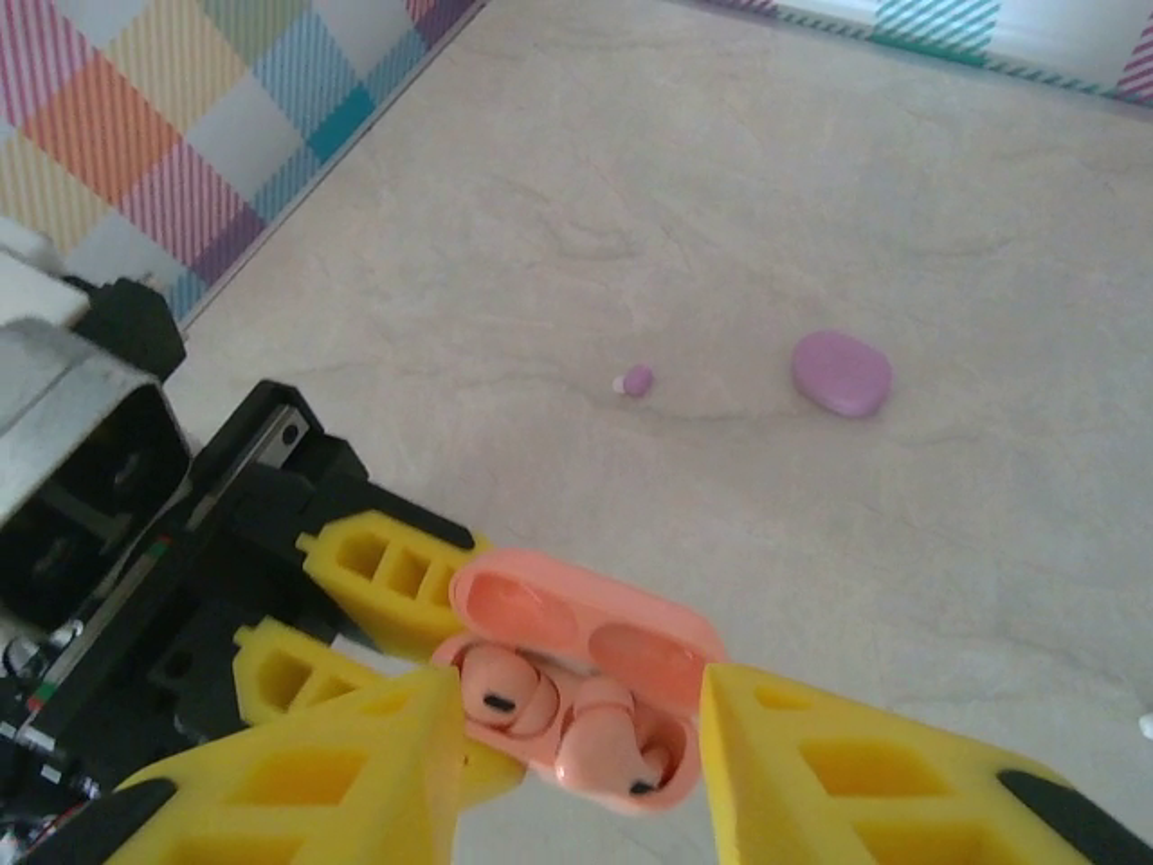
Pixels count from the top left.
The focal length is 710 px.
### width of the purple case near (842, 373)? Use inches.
Maybe 2.3 in.

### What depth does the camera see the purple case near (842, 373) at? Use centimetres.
About 42.0 cm.

